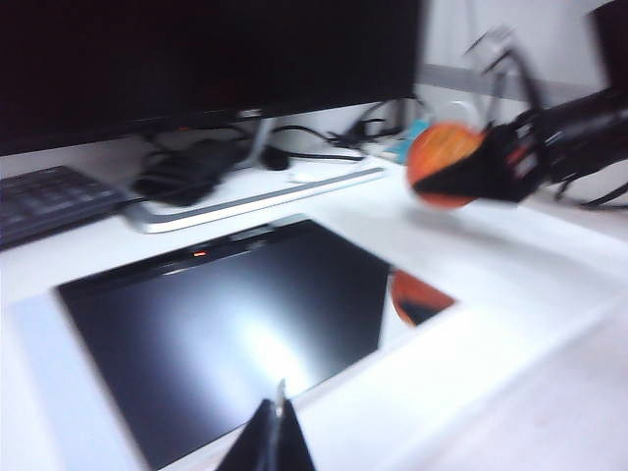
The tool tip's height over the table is twelve centimetres.
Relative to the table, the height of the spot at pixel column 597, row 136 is twelve centimetres.
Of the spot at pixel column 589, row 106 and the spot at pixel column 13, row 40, the spot at pixel column 13, row 40 is higher.
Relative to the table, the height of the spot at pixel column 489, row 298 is zero centimetres.
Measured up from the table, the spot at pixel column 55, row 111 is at eleven centimetres.
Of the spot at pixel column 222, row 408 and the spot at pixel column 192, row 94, the spot at pixel column 192, row 94 is higher.
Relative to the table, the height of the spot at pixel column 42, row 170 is two centimetres.
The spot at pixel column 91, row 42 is sixteen centimetres above the table.
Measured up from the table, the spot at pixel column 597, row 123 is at thirteen centimetres.
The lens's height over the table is twenty centimetres.
